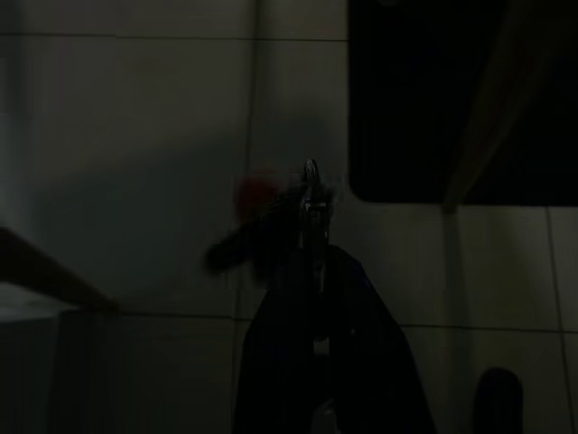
the surface at (249, 25) further from lens than the surface at (554, 219)
[A] Yes
[B] No
A
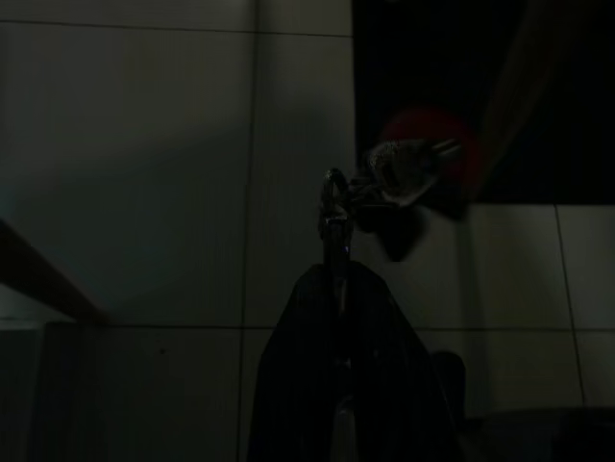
the surface at (77, 295) further from lens than the surface at (233, 82)
[A] Yes
[B] No
B
